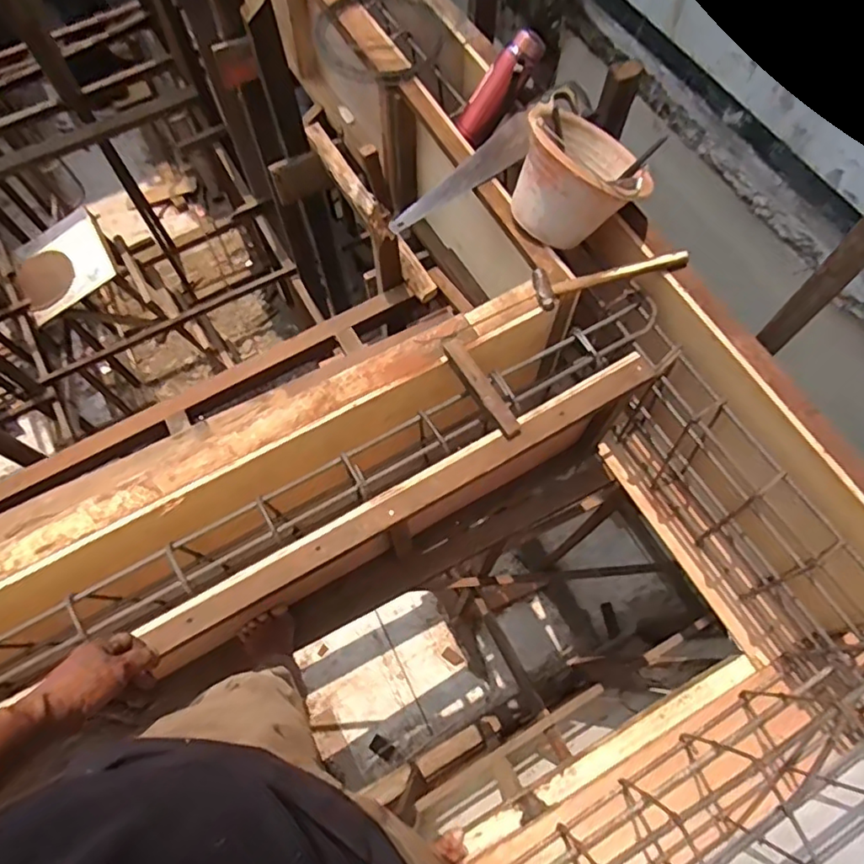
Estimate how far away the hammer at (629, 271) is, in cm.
110.7
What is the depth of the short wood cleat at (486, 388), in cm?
101.9
